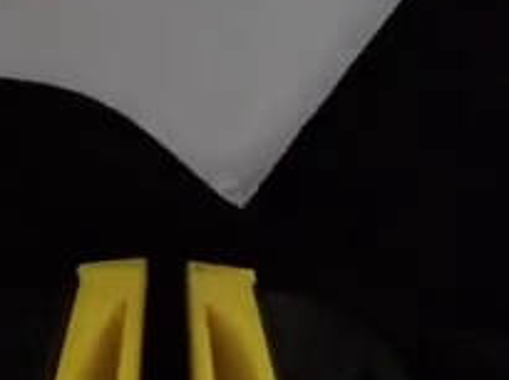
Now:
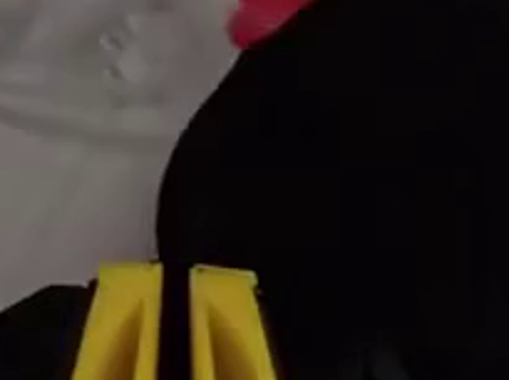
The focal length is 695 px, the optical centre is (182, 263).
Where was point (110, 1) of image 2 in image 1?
out of view
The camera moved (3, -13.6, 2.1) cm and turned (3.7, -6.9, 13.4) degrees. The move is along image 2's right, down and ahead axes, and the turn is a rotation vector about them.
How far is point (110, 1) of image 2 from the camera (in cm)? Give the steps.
Match in image 1: out of view, so can't triangulate
Depth ≈ 18.5 cm
